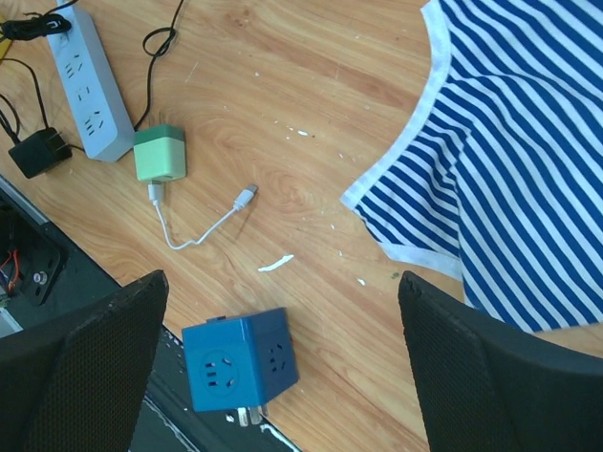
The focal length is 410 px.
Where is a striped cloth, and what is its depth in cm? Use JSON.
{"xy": [530, 193], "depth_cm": 24.7}
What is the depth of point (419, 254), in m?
0.280
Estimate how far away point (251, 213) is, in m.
0.345
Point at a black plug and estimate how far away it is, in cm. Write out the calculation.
Position in the image: (41, 152)
Opposite edges: (30, 135), (51, 168)
Size in pixels = √((51 - 30)² + (168 - 135)²) = 39 px
True size ≈ 4.2 cm
Depth = focal length × true size / size in pixels = 410 × 4.2 / 39 = 44.2 cm
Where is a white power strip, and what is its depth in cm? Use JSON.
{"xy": [103, 123], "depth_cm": 38.0}
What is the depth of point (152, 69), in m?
0.400
